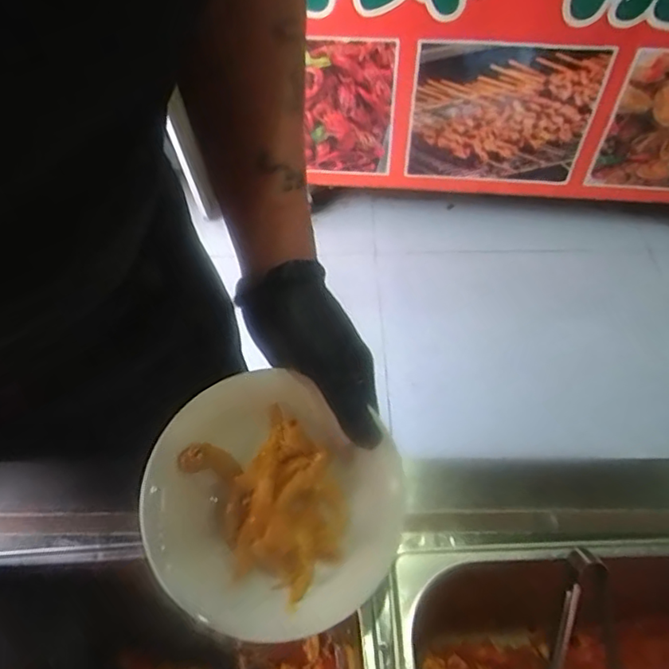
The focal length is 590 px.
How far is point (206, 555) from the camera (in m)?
0.385
